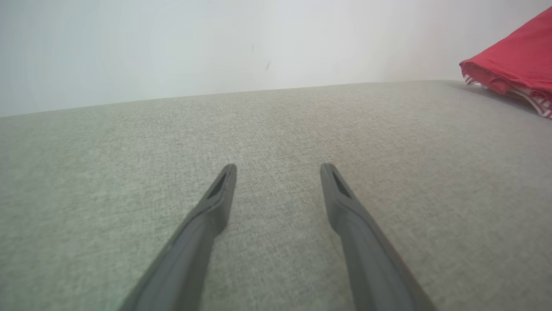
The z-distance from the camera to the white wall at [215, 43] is 39.6 cm.
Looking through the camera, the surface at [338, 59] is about 52.0 cm away.
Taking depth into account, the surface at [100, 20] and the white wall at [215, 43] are 18.2 cm apart.
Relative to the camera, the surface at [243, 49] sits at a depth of 42.1 cm.
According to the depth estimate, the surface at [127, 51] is 34.7 cm from the camera.
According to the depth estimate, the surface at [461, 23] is 60.2 cm from the camera.
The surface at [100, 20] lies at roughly 31.1 cm from the camera.
